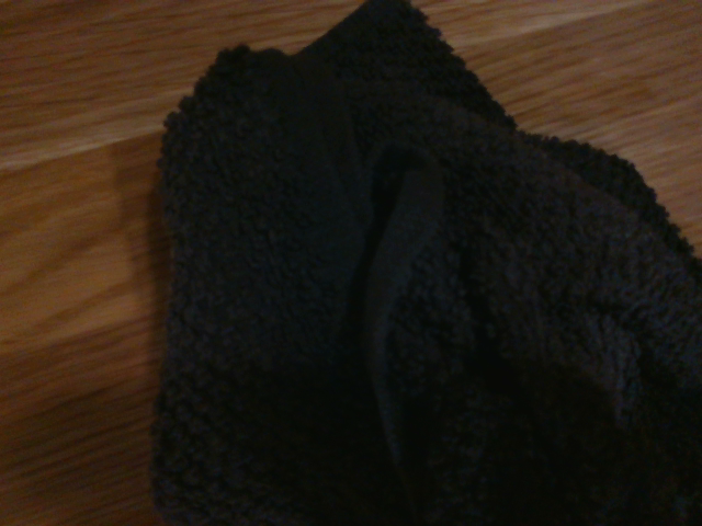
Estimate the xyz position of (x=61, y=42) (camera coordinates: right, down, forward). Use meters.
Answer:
(-0.079, -0.059, 0.183)

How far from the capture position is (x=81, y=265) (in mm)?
175

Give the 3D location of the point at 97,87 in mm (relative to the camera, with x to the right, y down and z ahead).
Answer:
(-69, -46, 182)

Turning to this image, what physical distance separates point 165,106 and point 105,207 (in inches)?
1.24

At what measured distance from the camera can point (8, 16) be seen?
18.3cm

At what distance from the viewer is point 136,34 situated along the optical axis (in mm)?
184

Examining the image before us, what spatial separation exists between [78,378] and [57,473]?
0.94 inches

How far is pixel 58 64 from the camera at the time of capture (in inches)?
7.18

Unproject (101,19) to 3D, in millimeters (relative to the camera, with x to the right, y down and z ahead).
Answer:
(-69, -65, 185)

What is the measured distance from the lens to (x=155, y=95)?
182 millimetres

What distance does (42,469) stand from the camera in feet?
0.553

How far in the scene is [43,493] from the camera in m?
0.168

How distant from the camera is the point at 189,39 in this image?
7.27 inches

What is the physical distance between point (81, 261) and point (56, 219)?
0.043ft

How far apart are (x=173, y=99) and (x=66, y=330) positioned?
6.8 centimetres

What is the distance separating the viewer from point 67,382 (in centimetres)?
17.1

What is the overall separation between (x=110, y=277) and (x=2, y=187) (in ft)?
0.123

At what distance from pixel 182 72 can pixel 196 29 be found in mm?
13
